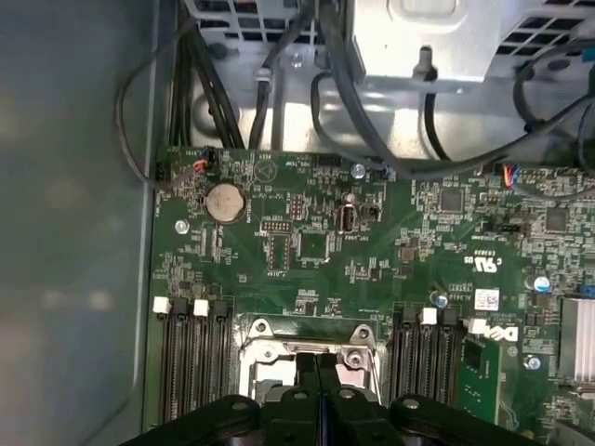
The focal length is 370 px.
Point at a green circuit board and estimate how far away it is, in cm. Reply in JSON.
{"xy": [307, 245], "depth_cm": 20.1}
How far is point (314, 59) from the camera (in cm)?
21.4
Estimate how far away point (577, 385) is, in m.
0.198
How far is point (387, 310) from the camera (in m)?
0.200
